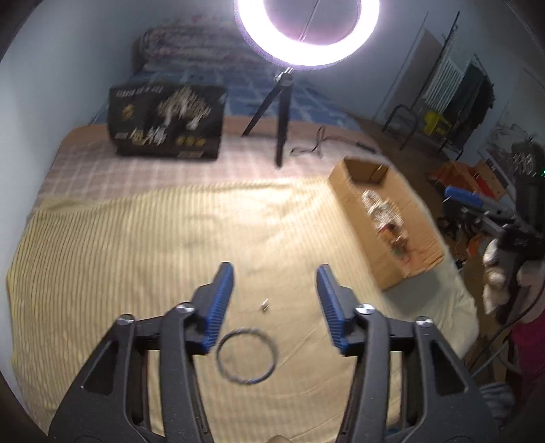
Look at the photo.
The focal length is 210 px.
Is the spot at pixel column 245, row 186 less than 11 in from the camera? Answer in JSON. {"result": false}
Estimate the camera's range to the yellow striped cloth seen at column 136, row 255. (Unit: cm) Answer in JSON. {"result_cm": 24.0}
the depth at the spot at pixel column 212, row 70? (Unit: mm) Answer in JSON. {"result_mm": 837}
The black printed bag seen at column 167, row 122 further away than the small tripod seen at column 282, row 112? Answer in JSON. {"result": false}
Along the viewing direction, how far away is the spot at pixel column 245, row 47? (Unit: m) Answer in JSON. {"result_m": 0.809}
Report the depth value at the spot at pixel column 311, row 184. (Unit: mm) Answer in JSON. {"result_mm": 417}
